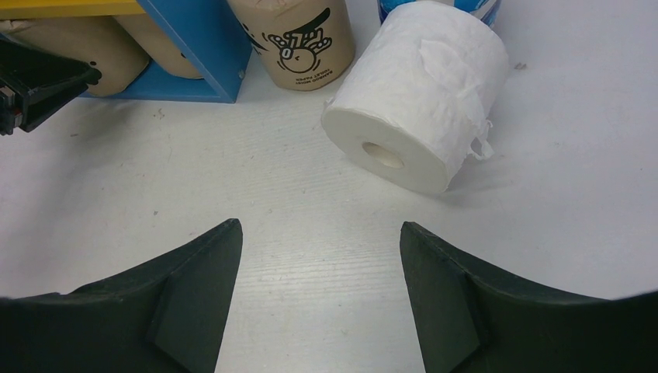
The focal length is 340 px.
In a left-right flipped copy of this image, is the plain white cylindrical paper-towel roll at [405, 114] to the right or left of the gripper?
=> left
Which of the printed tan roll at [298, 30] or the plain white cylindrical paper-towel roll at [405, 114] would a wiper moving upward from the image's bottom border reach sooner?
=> the plain white cylindrical paper-towel roll
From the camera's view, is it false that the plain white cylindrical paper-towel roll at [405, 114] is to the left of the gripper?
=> yes
